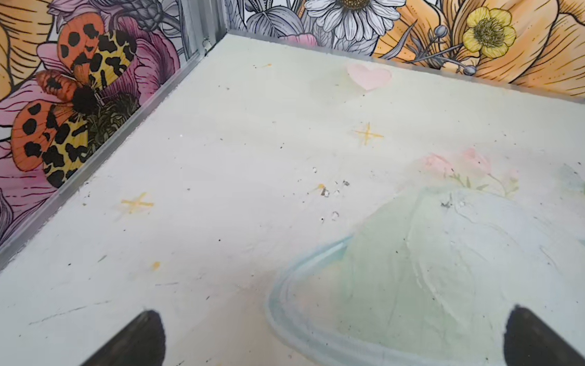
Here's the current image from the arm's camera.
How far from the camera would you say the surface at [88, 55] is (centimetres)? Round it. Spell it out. thirty-three centimetres
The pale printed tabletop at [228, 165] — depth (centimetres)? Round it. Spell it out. thirty centimetres
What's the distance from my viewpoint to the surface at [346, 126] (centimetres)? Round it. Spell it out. thirty-three centimetres
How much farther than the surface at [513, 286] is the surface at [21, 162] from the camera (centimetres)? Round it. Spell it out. eight centimetres
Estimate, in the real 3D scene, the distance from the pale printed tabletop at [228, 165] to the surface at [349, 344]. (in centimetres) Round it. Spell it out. sixteen centimetres
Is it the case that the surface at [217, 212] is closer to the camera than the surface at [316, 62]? yes
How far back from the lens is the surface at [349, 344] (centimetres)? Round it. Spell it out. twenty-one centimetres
